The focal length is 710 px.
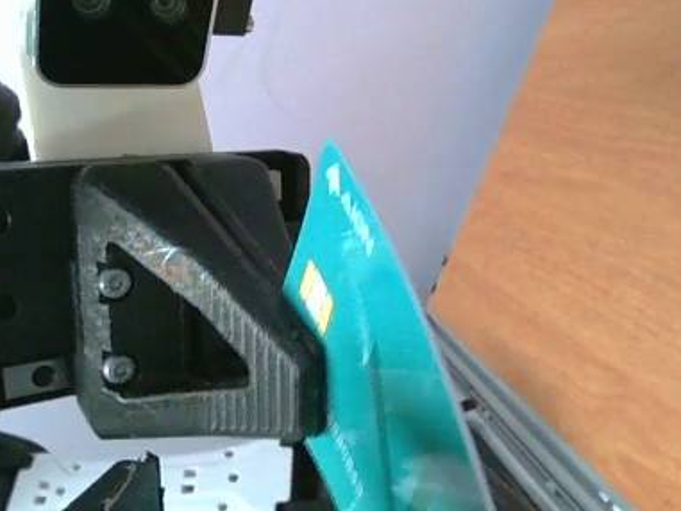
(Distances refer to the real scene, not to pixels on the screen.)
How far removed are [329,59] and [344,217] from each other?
0.60 meters

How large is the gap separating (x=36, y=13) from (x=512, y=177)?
50.8cm

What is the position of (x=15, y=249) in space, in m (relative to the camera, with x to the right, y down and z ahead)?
(-0.076, -0.001, 0.159)

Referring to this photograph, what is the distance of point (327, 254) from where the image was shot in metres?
0.11

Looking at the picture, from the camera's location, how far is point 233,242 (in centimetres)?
14.4

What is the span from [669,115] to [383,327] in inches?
16.44

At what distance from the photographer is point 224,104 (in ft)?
2.20

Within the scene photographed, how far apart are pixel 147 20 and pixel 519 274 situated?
0.44 m

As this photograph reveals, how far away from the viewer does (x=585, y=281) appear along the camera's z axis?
48.0 centimetres

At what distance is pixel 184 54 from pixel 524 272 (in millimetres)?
423

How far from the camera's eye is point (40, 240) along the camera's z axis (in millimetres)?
161

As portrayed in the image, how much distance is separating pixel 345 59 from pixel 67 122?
547 millimetres

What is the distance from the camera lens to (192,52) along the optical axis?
172mm

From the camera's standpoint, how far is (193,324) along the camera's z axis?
169mm

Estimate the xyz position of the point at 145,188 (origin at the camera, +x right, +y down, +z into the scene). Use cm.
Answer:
(-4.3, -1.5, 15.2)

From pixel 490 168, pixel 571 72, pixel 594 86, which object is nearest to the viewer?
pixel 594 86

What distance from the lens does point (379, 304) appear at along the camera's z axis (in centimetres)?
9.7

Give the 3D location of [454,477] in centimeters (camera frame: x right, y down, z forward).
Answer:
(1.4, 2.6, 8.5)

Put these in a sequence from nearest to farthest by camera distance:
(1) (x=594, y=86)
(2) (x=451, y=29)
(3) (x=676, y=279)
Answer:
(3) (x=676, y=279)
(1) (x=594, y=86)
(2) (x=451, y=29)

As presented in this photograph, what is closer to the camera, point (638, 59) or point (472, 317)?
point (638, 59)

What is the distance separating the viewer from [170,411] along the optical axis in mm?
144

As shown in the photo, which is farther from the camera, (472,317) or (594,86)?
(472,317)
